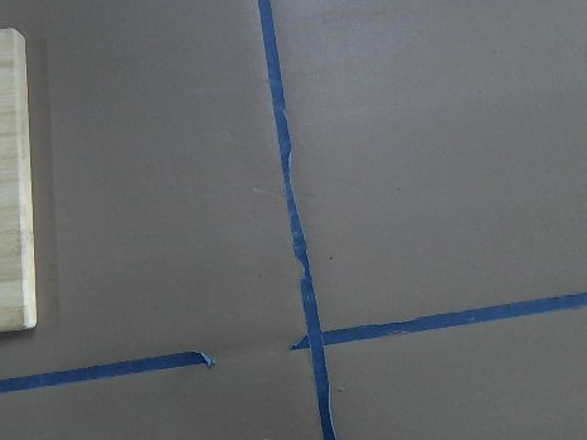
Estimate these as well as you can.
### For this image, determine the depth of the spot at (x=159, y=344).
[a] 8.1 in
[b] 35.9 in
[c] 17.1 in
[c] 17.1 in

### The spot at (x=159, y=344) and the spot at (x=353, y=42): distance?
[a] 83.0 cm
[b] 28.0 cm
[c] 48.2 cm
[b] 28.0 cm

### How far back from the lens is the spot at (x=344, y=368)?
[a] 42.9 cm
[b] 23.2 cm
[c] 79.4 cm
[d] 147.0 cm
[a] 42.9 cm

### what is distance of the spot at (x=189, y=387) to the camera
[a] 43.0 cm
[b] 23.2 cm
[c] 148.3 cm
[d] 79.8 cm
[a] 43.0 cm

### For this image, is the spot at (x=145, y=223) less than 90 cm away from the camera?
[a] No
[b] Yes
[b] Yes

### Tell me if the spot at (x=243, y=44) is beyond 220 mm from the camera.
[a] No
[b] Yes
[b] Yes

